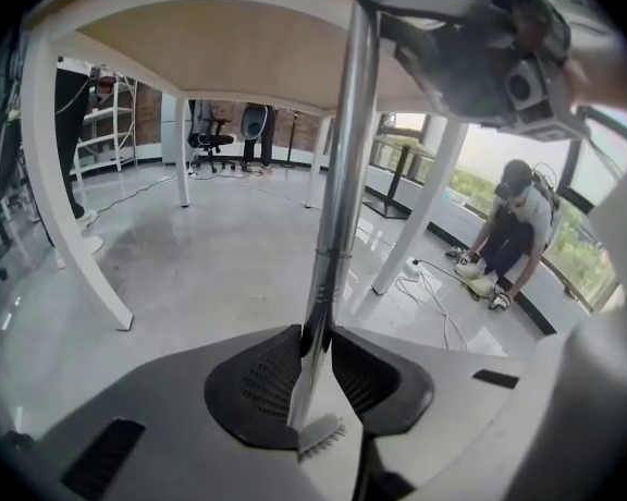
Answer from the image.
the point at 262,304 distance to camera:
20 inches.
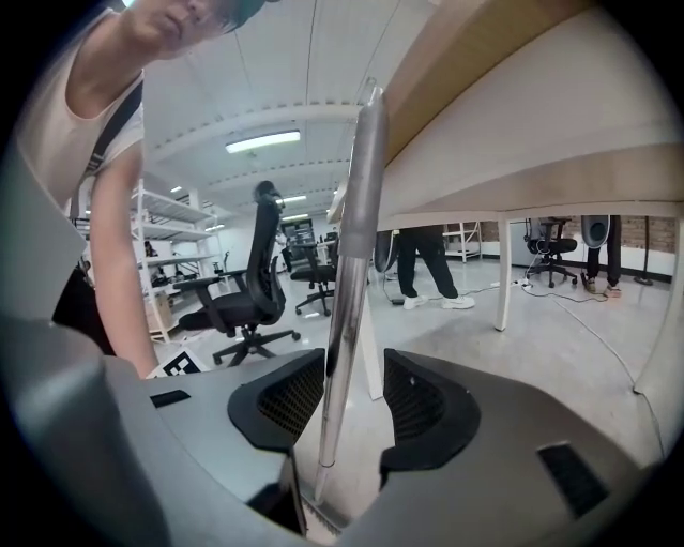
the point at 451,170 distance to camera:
3 inches.
